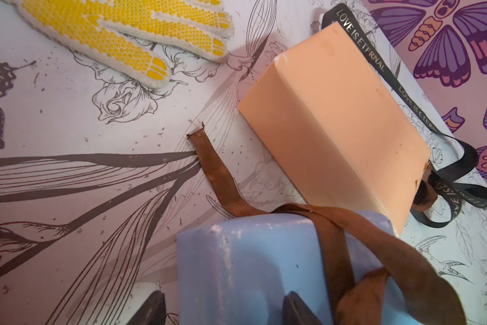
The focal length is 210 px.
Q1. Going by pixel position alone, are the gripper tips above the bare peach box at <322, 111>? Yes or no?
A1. No

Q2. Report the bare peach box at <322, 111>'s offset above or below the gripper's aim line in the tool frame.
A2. Up: 60 millimeters

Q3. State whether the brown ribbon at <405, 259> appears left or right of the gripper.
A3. Right

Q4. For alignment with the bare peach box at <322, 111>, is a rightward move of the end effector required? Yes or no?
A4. Yes

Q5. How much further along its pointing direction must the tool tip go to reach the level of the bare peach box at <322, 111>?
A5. Approximately 115 millimeters

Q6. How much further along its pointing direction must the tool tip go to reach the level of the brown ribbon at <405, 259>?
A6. Approximately 14 millimeters

